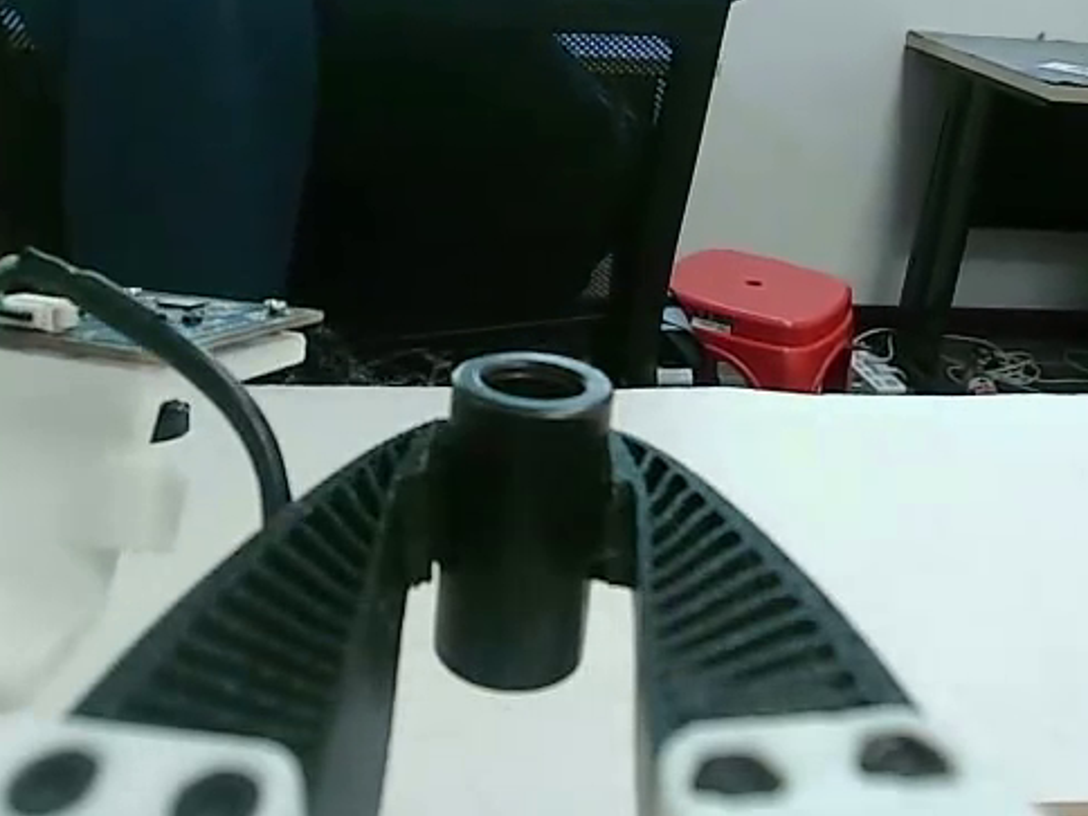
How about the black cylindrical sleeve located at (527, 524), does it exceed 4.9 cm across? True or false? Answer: false
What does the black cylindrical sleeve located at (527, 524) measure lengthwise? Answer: 4.5 cm
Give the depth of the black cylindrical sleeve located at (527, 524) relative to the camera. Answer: 12.8 cm
